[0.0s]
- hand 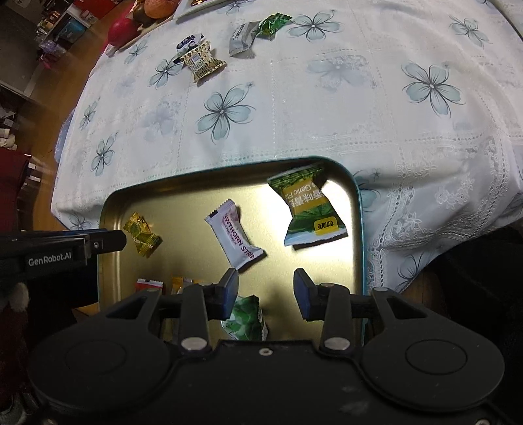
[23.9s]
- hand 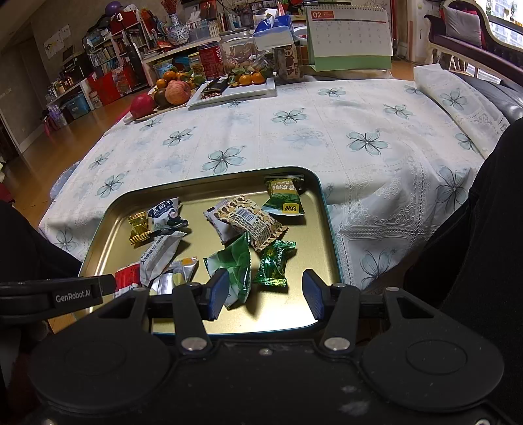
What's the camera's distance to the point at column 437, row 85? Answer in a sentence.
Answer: The distance from the camera to the point at column 437, row 85 comes out to 45.0 centimetres.
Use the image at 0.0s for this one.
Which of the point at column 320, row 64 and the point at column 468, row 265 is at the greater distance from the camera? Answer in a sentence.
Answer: When the point at column 320, row 64 and the point at column 468, row 265 are compared by camera distance, the farther is the point at column 320, row 64.
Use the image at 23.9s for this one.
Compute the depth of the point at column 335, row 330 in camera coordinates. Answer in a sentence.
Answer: From the lens, the point at column 335, row 330 is about 6.2 centimetres away.
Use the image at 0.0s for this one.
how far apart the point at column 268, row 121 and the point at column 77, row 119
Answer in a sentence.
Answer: From the point at column 268, row 121 to the point at column 77, row 119 it is 52.6 centimetres.
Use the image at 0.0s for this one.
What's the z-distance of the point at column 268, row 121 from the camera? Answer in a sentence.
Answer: The estimated depth of the point at column 268, row 121 from the camera is 25.4 centimetres.
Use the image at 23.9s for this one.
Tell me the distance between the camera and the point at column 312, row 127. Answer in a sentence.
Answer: The point at column 312, row 127 lies at roughly 44.0 centimetres from the camera.
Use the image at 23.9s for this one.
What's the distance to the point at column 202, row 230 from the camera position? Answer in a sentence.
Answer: Looking through the camera, the point at column 202, row 230 is about 30.2 centimetres away.
